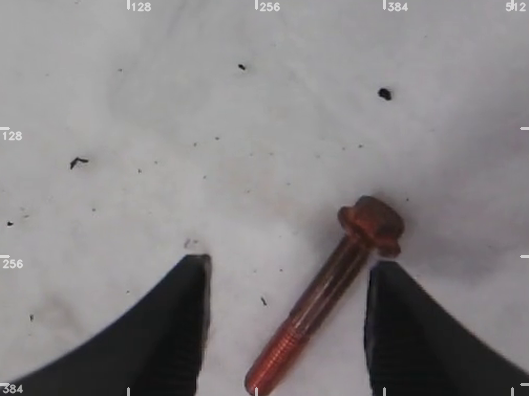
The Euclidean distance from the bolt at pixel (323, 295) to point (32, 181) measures 11.7 centimeters.
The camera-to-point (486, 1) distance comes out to 13.8 centimeters.
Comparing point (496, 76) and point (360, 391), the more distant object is point (360, 391).
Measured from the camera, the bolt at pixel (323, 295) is 15.9 centimeters away.
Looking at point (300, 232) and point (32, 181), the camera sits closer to point (300, 232).
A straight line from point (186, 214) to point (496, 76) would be 10.6 centimeters long.
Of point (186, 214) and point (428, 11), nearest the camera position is point (428, 11).
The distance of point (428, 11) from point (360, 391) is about 11.7 centimeters.
